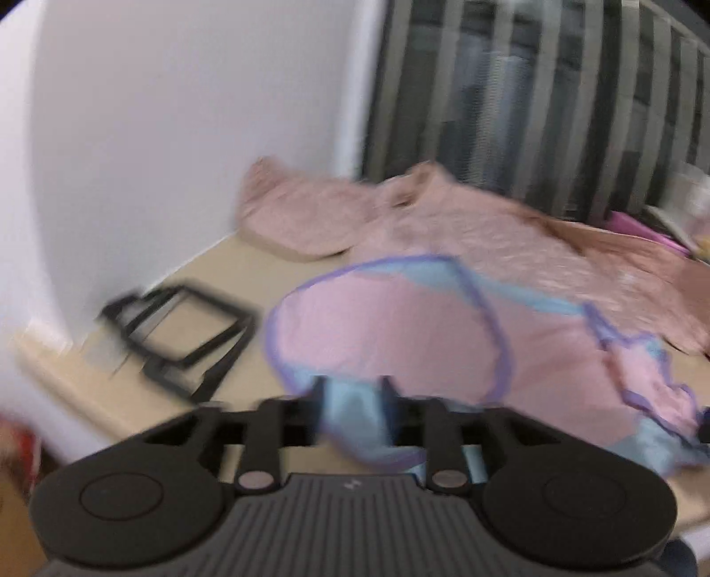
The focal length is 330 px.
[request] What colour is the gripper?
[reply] The gripper is black.
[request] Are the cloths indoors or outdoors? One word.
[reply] Indoors
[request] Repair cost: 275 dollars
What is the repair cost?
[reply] 275 dollars
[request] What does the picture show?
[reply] A black gripper is in front of a light wooden surface with pink fabric items, one trimmed in blue and purple, and a dark frame-like object beside a pale wall.
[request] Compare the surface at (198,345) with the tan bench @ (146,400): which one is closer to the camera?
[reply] The tan bench @ (146,400) is the nearer one.
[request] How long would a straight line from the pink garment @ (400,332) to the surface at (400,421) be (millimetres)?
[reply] Roughly 222 mm.
